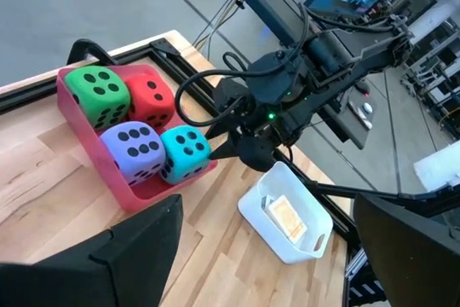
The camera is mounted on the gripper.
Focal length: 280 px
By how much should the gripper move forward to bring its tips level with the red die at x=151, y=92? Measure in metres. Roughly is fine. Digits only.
0.41
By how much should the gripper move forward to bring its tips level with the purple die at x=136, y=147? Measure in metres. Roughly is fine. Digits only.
0.30
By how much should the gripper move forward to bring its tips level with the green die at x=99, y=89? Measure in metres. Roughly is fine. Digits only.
0.35
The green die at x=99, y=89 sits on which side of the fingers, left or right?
left
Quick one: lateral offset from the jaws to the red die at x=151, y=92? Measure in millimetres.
left 182
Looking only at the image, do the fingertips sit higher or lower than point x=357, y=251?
higher
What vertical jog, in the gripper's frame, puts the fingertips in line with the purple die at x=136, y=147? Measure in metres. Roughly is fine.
down 0.08
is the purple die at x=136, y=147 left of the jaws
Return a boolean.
true
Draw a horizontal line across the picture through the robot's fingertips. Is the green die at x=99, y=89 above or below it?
above
